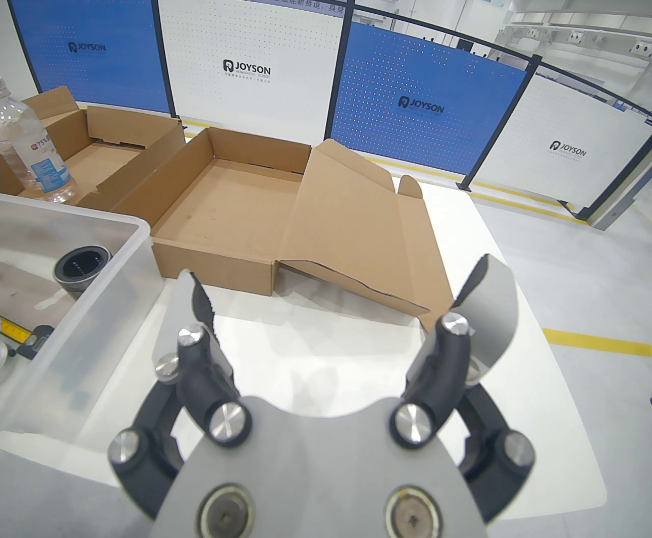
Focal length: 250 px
<question>Say which is nearer to the lens: the table seen at <357, 357> or point <442, 200>.</question>
<answer>The table seen at <357, 357>.</answer>
<question>Please tell me the depth of point <404, 345> as seen from the camera. A rough figure will do. Don't use digits.</question>
<answer>Thirty centimetres.</answer>
<question>Which has the lower depth value, point <110, 73> or point <275, 357>?</question>
<answer>Point <275, 357>.</answer>
